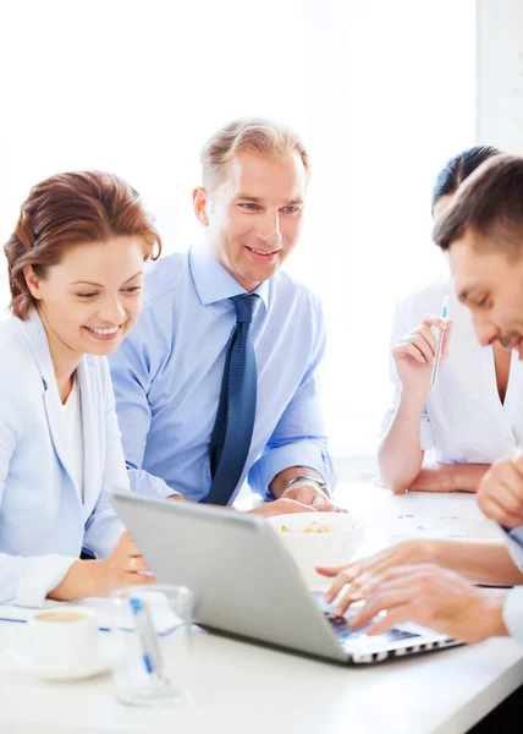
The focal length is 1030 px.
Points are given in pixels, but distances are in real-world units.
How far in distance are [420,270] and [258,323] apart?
1.52 meters

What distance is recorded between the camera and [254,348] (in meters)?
2.73

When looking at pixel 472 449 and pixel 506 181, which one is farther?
pixel 472 449

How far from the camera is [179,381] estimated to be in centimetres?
264

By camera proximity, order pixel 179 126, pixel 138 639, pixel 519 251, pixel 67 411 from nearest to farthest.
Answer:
pixel 138 639, pixel 519 251, pixel 67 411, pixel 179 126

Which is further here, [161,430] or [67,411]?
[161,430]

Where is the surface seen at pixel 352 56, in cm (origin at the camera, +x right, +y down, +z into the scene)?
(36, -121, 402)

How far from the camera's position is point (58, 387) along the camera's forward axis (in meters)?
2.00

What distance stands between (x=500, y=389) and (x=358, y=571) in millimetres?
1398

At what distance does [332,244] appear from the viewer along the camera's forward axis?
13.2 ft

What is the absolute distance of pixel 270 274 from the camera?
2697 mm

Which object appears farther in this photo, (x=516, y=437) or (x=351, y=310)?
(x=351, y=310)

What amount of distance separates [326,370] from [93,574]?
251cm

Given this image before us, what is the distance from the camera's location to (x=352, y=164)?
405 centimetres

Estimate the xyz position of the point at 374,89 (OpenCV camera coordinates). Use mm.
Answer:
(448, -1098, 4070)

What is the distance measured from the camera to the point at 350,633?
1.38 meters

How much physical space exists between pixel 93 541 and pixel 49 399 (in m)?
0.31

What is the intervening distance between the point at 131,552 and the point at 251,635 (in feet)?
0.99

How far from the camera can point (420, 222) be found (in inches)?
162

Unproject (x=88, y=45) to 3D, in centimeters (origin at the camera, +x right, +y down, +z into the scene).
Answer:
(-57, -105, 337)

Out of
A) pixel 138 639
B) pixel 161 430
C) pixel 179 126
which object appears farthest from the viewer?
pixel 179 126

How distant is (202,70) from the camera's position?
3.62 metres

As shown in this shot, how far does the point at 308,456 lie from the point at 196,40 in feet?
5.49
